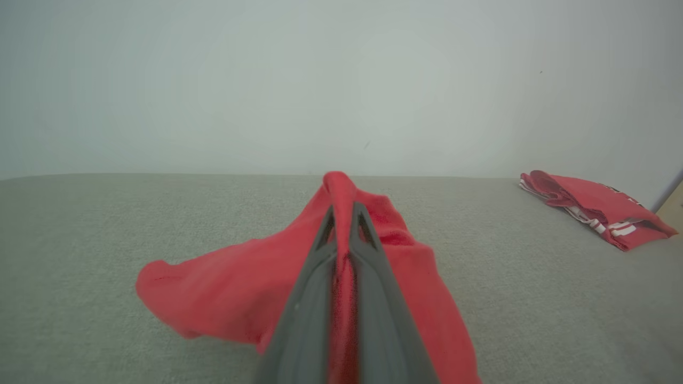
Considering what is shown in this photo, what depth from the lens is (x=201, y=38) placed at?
414mm

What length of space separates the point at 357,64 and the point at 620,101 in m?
0.75

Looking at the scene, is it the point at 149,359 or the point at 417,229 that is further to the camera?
the point at 417,229

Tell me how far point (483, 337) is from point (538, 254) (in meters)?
0.16

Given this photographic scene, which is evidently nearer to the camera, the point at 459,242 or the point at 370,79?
the point at 459,242

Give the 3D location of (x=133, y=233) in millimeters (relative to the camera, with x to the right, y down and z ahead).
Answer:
(-197, 31, 241)

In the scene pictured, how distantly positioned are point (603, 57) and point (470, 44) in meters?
0.38

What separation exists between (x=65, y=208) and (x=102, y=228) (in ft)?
0.23

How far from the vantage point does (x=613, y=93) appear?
25.12 inches

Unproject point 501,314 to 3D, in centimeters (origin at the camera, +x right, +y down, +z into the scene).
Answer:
(13.9, 9.7, 21.7)

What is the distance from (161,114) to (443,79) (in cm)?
55.0

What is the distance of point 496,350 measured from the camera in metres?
0.19

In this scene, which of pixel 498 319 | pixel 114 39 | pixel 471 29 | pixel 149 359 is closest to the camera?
pixel 149 359

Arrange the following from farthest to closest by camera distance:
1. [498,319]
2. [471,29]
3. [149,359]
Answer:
[471,29] > [498,319] > [149,359]

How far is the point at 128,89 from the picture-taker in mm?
426

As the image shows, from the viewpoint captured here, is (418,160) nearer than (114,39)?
No

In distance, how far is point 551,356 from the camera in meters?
0.19

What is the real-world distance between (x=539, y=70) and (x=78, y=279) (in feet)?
2.74

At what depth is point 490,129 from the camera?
0.62m

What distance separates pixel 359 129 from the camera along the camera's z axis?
550 mm

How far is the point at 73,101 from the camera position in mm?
414

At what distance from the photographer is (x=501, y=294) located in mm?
235

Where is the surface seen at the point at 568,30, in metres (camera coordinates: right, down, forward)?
(0.497, -0.374, 0.532)
